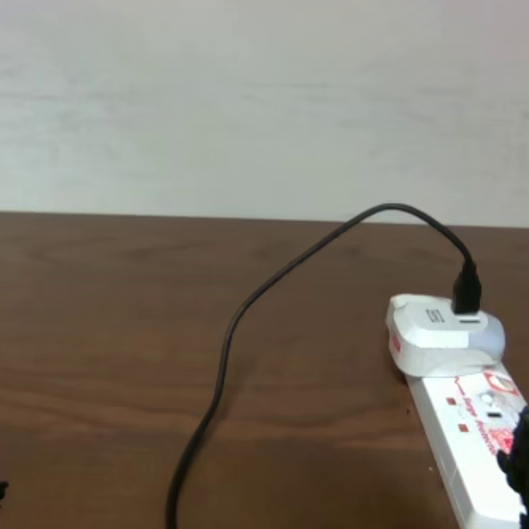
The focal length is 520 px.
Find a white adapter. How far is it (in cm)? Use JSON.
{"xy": [448, 347], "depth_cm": 32.1}
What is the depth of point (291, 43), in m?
0.525
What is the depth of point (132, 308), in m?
0.450
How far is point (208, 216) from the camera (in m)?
0.623
